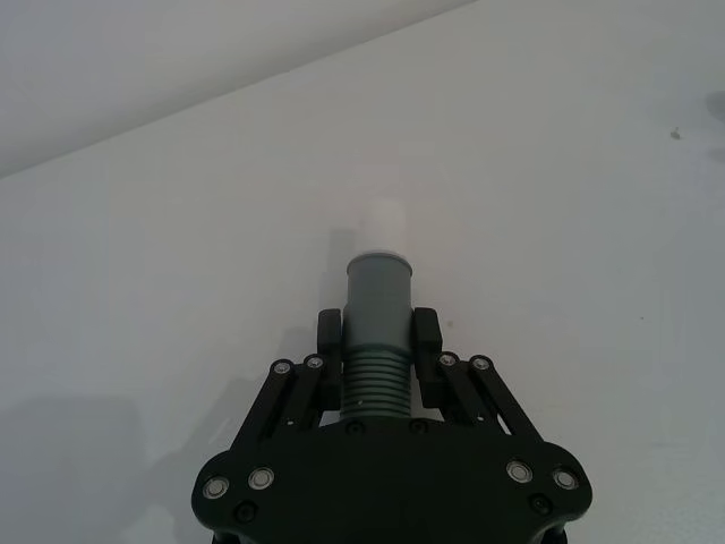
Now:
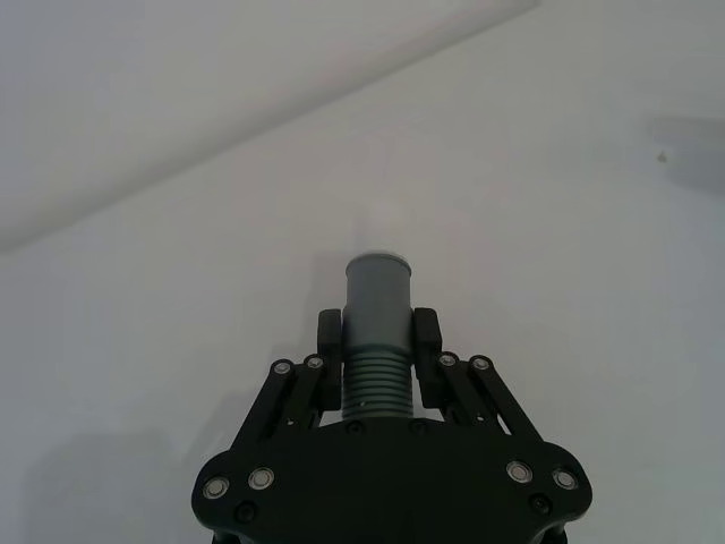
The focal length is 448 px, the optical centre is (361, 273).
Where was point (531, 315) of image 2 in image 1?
[539, 283]
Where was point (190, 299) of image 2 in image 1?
[173, 248]
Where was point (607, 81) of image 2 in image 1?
[621, 54]
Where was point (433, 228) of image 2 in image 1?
[437, 189]
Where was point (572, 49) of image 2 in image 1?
[586, 19]
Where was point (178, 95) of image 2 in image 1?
[168, 27]
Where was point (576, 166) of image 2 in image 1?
[587, 136]
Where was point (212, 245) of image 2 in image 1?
[199, 193]
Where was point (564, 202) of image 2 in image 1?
[575, 172]
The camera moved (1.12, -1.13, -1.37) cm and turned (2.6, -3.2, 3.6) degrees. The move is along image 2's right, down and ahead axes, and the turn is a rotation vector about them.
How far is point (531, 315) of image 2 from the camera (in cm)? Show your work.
Same point in image 1: (539, 283)
Lens distortion: small
Corrected for the turn = (539, 283) rotated by (-2.6, 3.2, -3.6) degrees = (570, 292)
Shift in x = 570 - 531 = 39 px
Pixels from centre = 570 - 361 = 209 px
Depth = (focal length * move right - pixels from centre * move ahead) / shift = (448 * 1.12 - 209 * (-1.37)) / 39 = (501.76 - (-286.33)) / 39 = 788.09 / 39 = 20.2 cm
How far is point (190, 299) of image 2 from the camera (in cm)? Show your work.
Same point in image 1: (173, 248)
Lens distortion: small
Corrected for the turn = (173, 248) rotated by (-2.6, 3.2, -3.6) degrees = (201, 279)
Shift in y = 279 - 299 = -20 px
Pixels from centre = 279 - 273 = 6 px
Depth = (focal length * move down - pixels from centre * move ahead) / shift = (448 * (-1.13) - 6 * (-1.37)) / (-20) = (-506.24 - (-8.22)) / (-20) = -498.02 / (-20) = 24.9 cm
